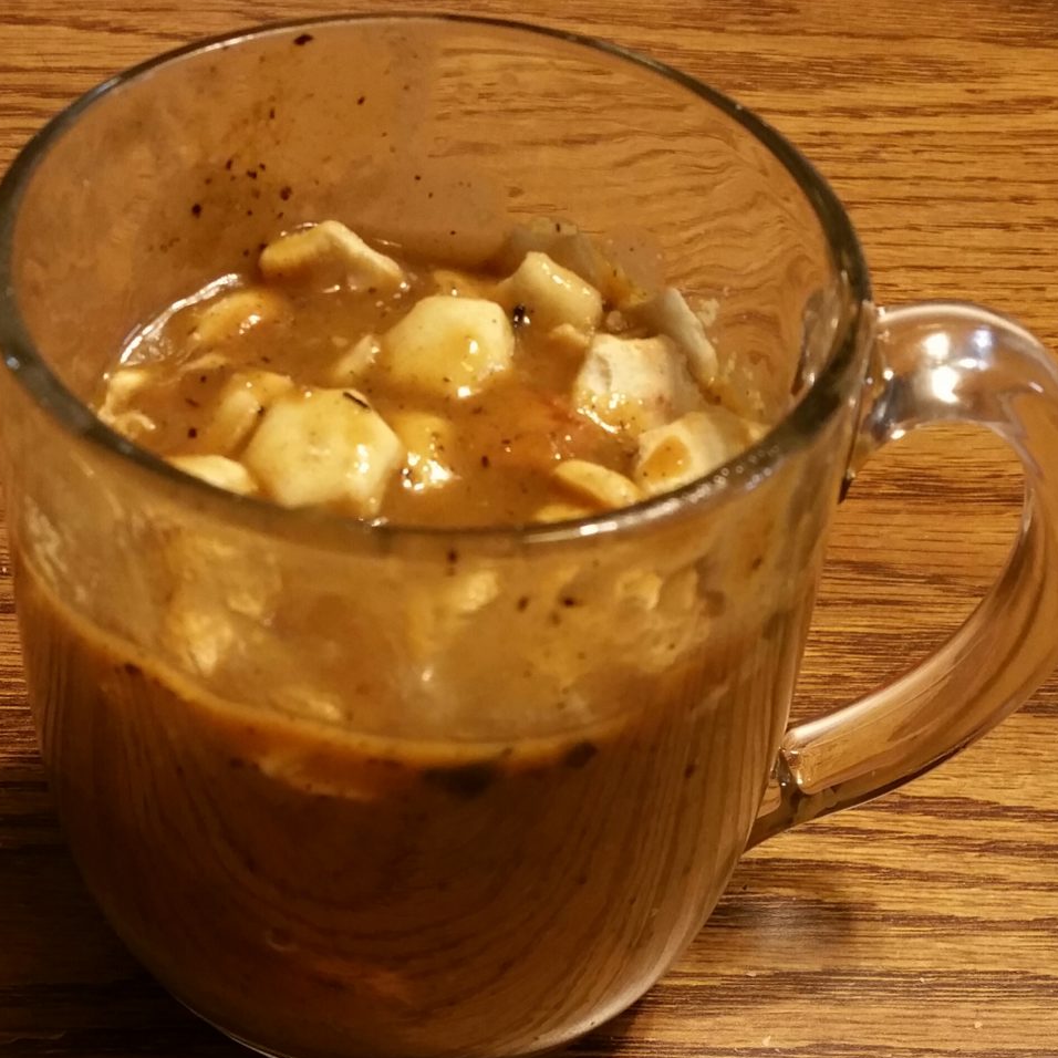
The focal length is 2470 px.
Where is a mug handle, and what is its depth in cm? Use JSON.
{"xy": [1025, 590], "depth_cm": 27.1}
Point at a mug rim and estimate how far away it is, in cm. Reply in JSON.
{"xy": [387, 529], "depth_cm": 21.6}
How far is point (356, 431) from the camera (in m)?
0.266
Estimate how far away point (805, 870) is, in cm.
30.4
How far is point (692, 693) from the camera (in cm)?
24.0
